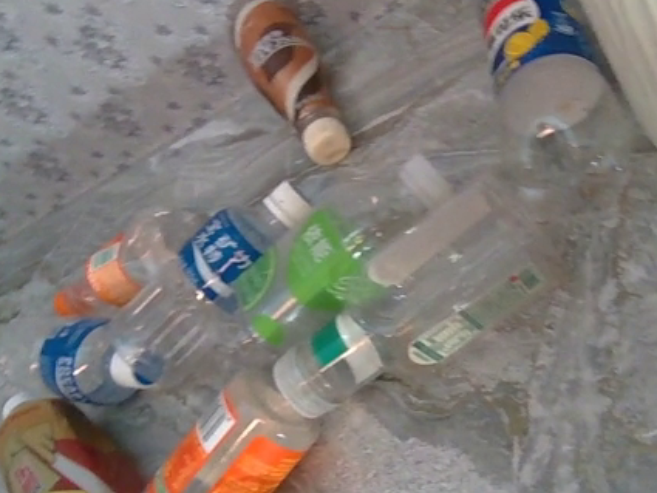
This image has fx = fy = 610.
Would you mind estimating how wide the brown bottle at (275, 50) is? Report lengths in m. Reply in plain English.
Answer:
It measures about 0.05m.
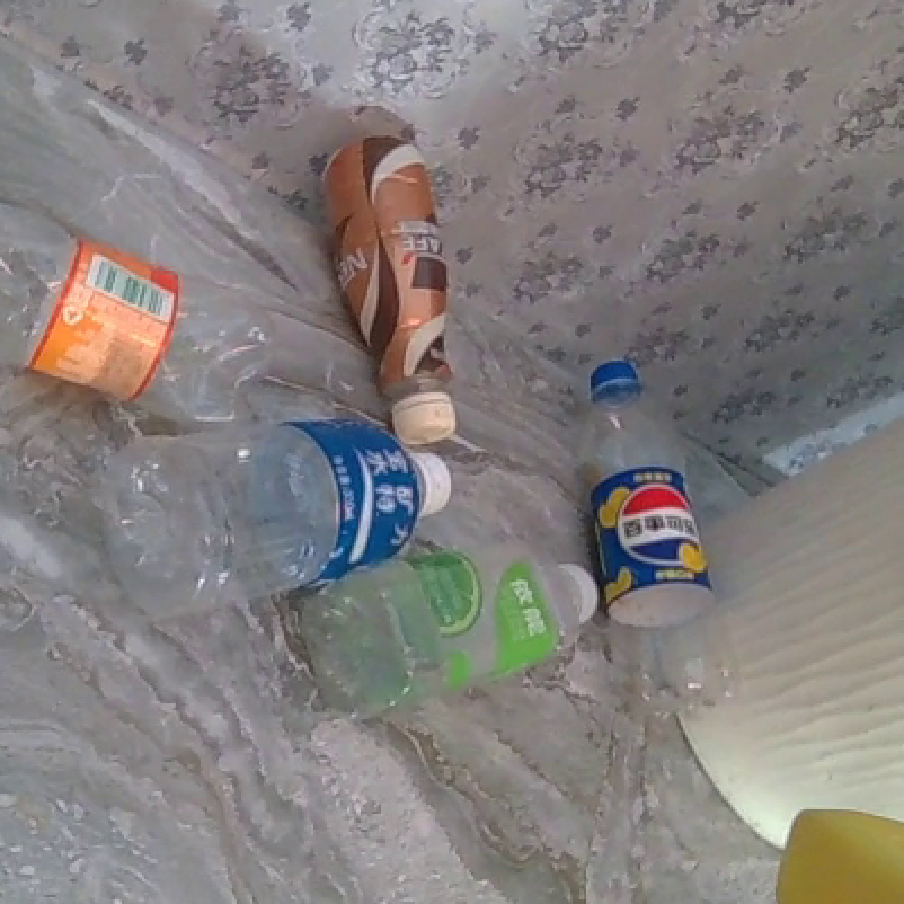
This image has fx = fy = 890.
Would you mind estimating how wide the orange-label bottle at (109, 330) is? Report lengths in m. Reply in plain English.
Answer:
It measures about 0.04m.
